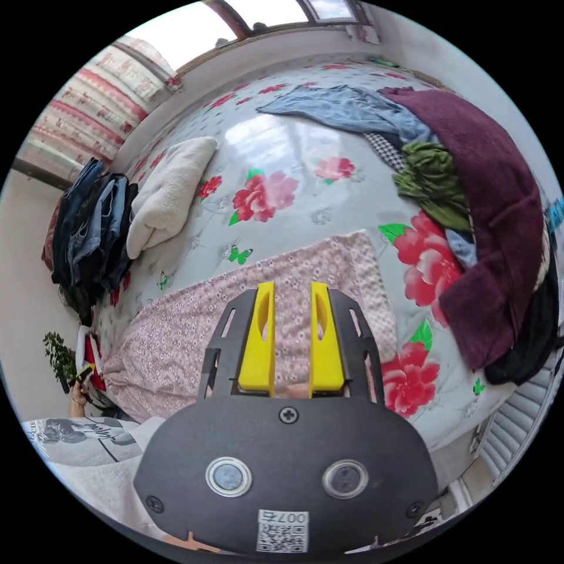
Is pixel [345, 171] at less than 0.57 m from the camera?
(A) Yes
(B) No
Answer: A
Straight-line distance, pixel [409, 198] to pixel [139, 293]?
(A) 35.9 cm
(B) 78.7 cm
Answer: B
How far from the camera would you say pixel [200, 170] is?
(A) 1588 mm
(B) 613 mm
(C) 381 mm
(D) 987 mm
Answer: C
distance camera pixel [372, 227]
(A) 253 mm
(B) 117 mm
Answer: A
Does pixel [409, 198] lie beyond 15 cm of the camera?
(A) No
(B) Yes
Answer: B
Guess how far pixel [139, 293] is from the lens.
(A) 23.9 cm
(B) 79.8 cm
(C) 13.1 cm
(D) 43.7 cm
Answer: D
